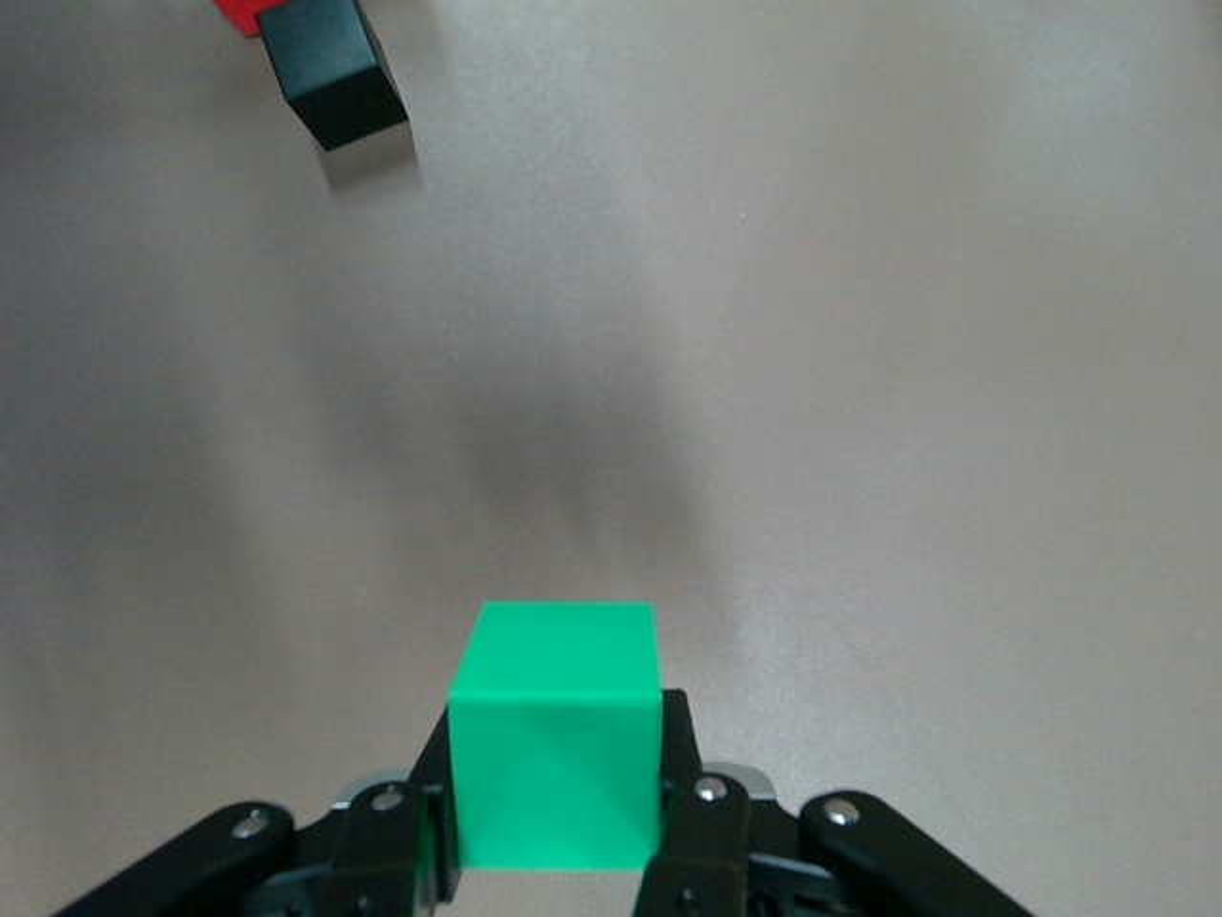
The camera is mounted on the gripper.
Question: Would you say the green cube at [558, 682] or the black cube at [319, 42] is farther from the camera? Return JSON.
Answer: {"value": "black cube"}

